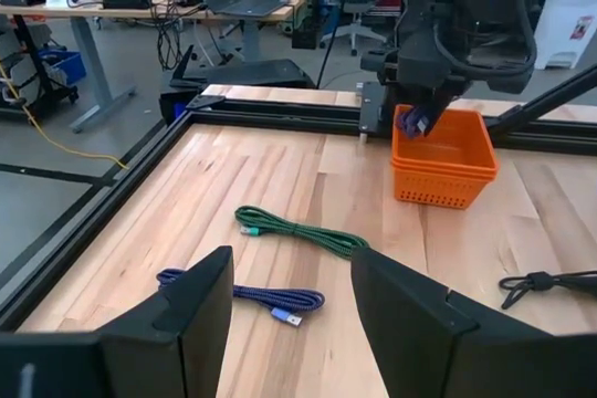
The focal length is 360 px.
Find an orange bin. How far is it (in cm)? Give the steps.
Position in the image: (444, 165)
Endpoints: (393, 159), (495, 159)
Apparent size = 495 - 393 = 102 px
True size ≈ 11.3 cm
Depth = focal length * true size / apparent size = 360 * 11.3 / 102 = 39.9 cm
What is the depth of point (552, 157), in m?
0.531
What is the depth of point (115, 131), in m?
2.665
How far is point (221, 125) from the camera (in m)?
0.656
